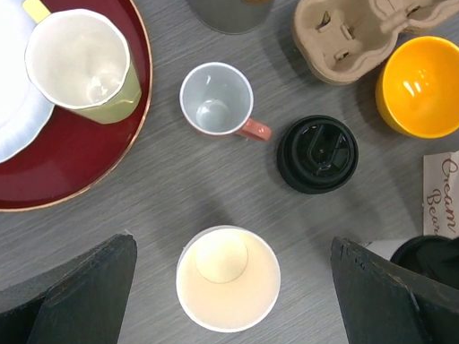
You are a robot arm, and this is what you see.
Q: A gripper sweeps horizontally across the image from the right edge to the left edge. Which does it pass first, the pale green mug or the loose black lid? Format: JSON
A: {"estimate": "the loose black lid"}
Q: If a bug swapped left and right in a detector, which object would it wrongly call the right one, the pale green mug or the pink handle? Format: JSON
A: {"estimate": "the pale green mug"}
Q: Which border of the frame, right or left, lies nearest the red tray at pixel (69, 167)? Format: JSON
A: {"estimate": "left"}
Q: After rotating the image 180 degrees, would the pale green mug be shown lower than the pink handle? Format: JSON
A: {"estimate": "yes"}
